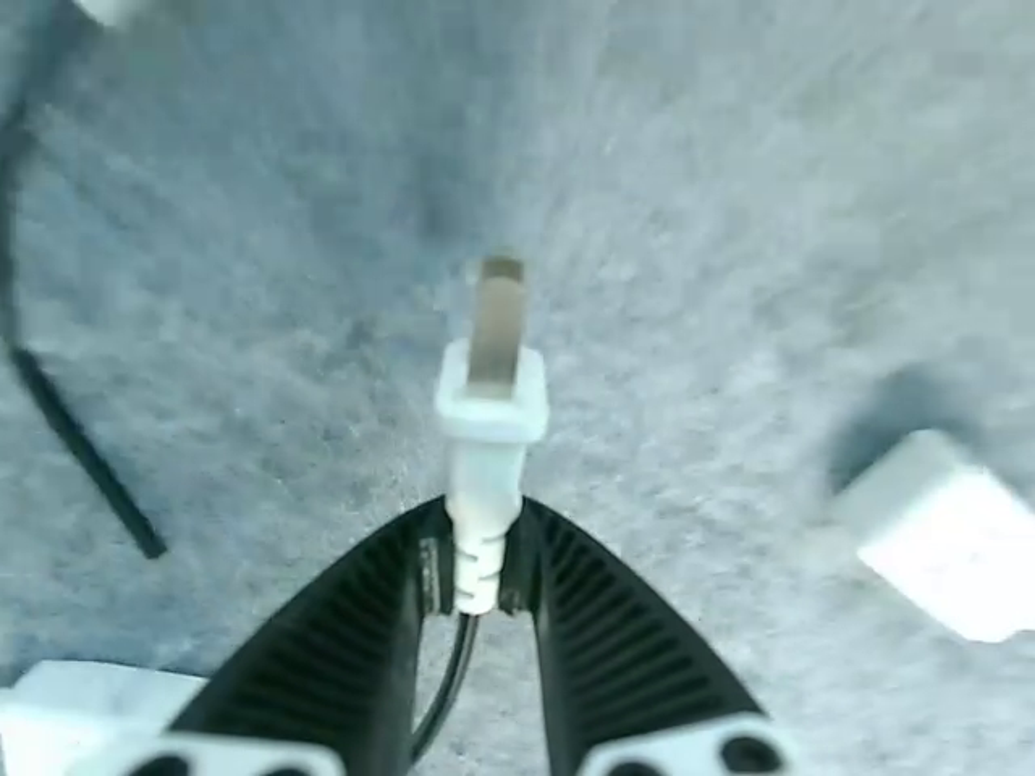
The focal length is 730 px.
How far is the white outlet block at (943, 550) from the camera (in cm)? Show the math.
True size: about 3.6 cm
Opposite edges: (905, 595), (1004, 481)
Size in the image = sqrt((1004 - 905)^2 + (595 - 481)^2) = 151 px
Distance from the camera = focal length * true size / size in the image = 730 * 3.6 / 151 = 17.4 cm
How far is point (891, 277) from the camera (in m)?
0.155
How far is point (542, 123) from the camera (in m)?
0.139
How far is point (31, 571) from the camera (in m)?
0.182
